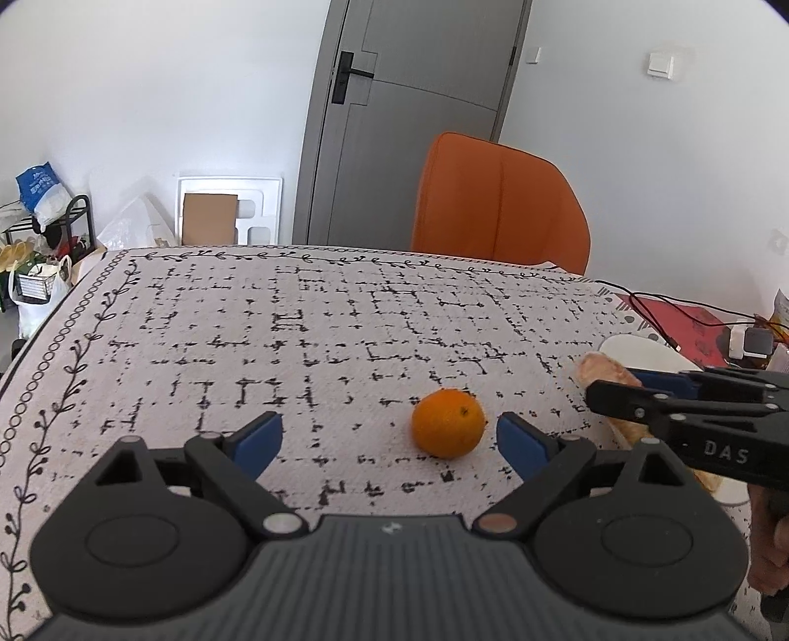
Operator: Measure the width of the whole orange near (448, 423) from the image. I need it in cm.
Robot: Roughly 4.2 centimetres.
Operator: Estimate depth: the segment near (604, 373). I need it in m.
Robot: Roughly 0.182 metres.
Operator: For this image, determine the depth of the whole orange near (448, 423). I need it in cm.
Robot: Roughly 19.1 centimetres.
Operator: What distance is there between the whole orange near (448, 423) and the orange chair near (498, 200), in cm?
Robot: Roughly 67.7 centimetres.
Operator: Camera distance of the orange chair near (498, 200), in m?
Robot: Roughly 0.745 metres.
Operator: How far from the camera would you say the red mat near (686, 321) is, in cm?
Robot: Roughly 53.4 centimetres.
